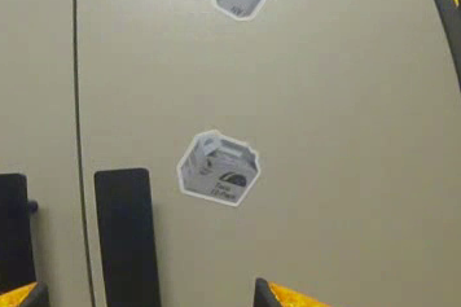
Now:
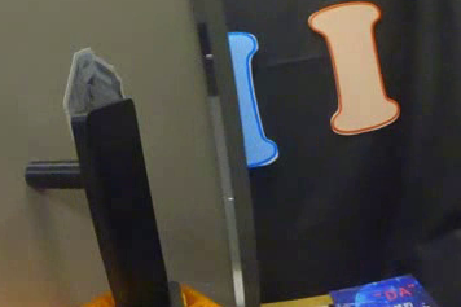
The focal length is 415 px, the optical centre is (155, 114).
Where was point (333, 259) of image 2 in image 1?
out of view
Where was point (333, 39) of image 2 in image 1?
hidden
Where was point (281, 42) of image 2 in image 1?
hidden
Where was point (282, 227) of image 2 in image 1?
out of view
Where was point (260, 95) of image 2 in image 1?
hidden
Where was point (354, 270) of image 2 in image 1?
out of view
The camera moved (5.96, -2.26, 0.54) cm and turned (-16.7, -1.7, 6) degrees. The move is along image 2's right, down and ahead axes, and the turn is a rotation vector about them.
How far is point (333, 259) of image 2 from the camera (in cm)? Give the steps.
Match in image 1: out of view, so can't triangulate
Estimated depth ≈ 85.4 cm
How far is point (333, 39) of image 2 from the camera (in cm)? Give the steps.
Match in image 1: hidden, so can't triangulate
Estimated depth ≈ 81.3 cm
